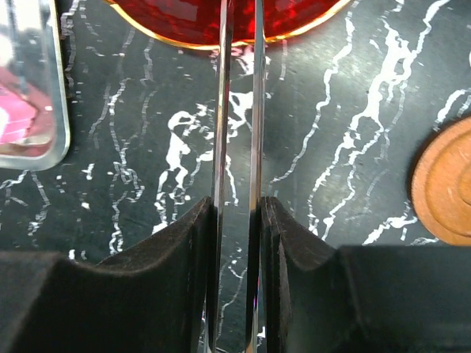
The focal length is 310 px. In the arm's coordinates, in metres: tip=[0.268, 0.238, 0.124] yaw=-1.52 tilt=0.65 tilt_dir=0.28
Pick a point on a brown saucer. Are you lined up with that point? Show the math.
Brown saucer: pixel (460, 176)
Where the gripper would land, going straight down: (262, 155)
Offset right in the picture ≈ 0.153 m
Offset up in the picture ≈ -0.010 m
Picture right, in the arm's axes = (cos(yaw), sin(yaw)) = (cos(-1.52), sin(-1.52)) = (0.051, -0.999)
Picture up, in the arm's axes = (-sin(yaw), cos(yaw)) = (0.999, 0.051)
Move = offset right × picture right + offset up × picture up = 0.153 × (0.051, -0.999) + (-0.010) × (0.999, 0.051) = (-0.002, -0.153) m
Goal = tip + move = (0.268, 0.238) + (-0.002, -0.153) = (0.266, 0.085) m
Length of the move = √((-0.002)² + (-0.153)²) = 0.153 m
Lined up (within 0.02 m)? 0.153 ≥ 0.02, so no
